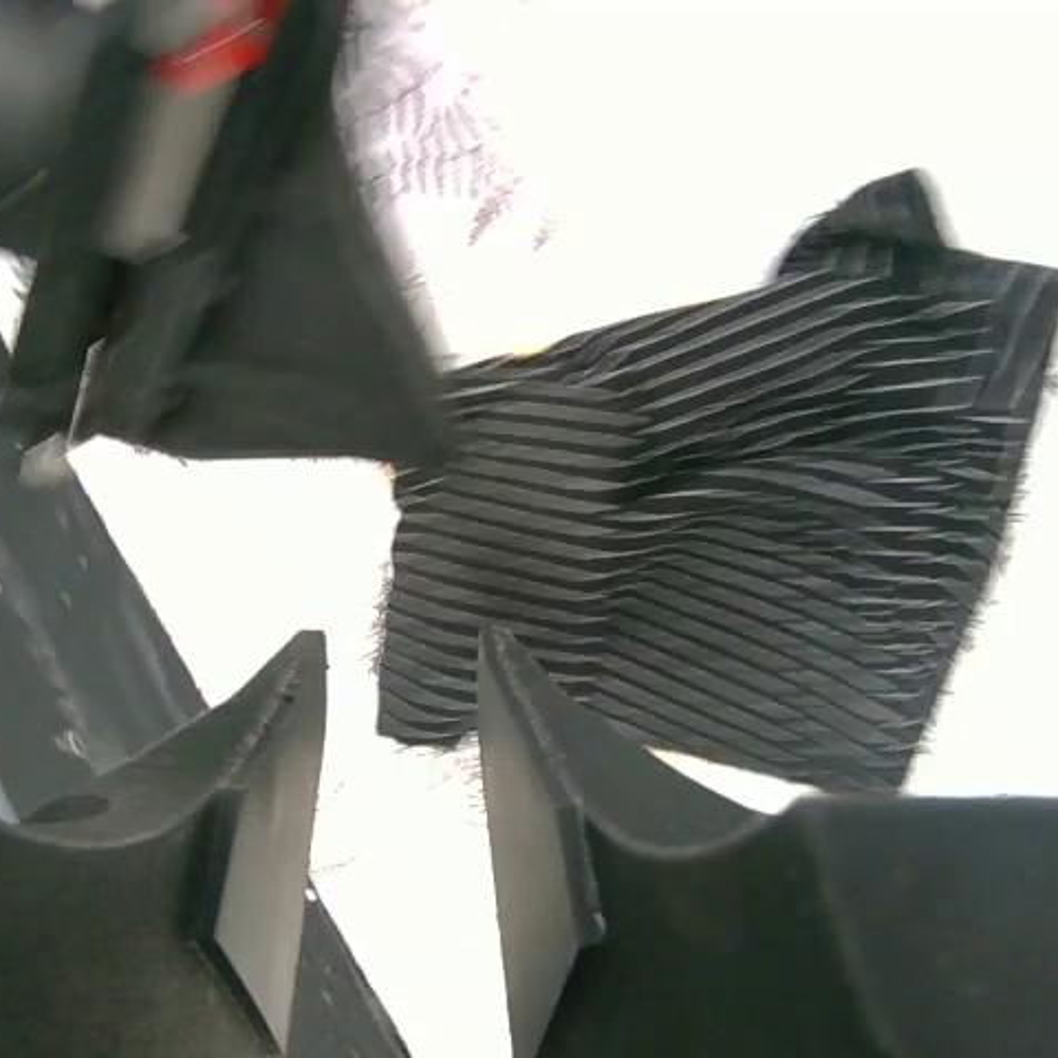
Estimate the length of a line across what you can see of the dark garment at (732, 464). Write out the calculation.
Real span: about 11.6 cm
Edges: (461, 433), (1010, 496)
Span in pixels = sqrt((1010 - 461)^2 + (496 - 433)^2) = 553 px
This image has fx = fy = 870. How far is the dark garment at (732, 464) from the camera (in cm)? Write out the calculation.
Depth = focal length * real span / span in pixels = 870 * 11.6 / 553 = 18.2 cm
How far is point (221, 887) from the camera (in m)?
0.071
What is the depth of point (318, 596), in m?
0.268
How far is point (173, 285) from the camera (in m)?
0.138
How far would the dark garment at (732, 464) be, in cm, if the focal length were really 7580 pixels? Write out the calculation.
Depth = focal length * real span / span in pixels = 7580 * 11.6 / 553 = 159.0 cm
